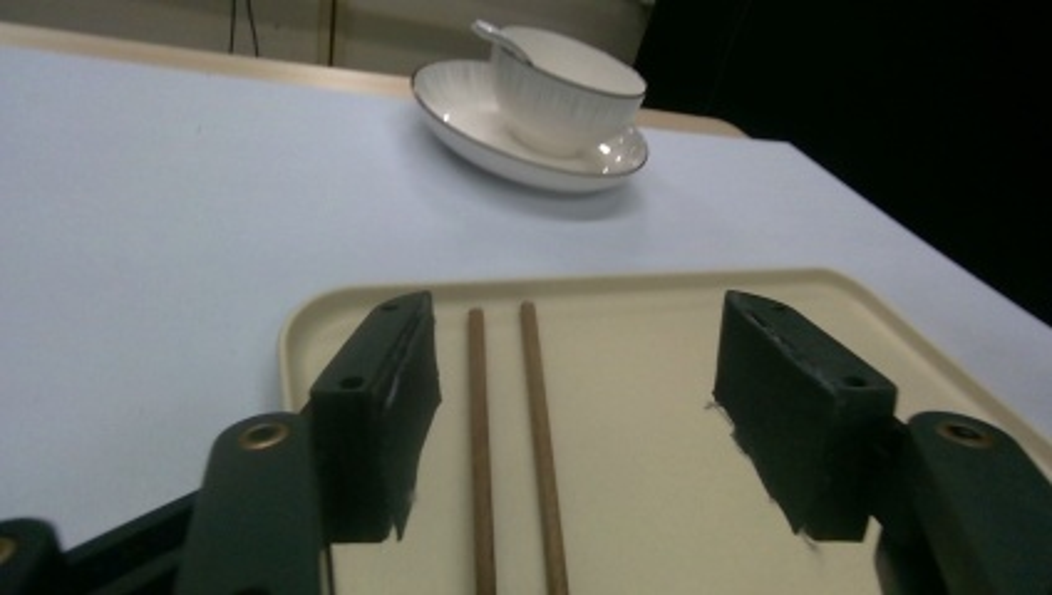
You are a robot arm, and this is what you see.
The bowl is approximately 0.100 metres in width.
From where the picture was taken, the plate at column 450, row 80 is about 0.426 metres away.
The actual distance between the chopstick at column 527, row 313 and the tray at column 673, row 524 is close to 0.112 metres.
